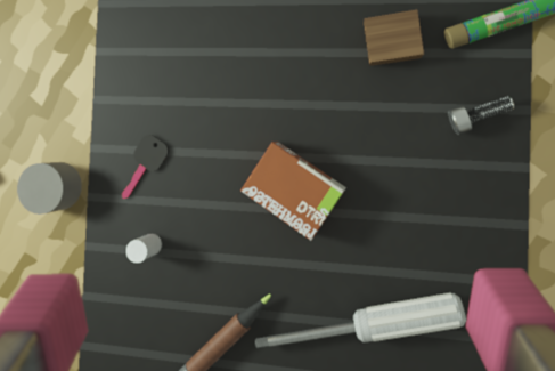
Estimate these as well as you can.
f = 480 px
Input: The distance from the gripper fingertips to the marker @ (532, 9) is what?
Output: 12.3 in.
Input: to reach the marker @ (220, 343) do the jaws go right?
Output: No.
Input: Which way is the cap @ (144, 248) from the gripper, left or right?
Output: Left.
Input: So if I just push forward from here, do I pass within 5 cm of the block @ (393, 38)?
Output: No.
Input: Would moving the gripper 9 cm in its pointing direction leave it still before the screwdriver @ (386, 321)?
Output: Yes.
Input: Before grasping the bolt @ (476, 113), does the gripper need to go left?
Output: No.
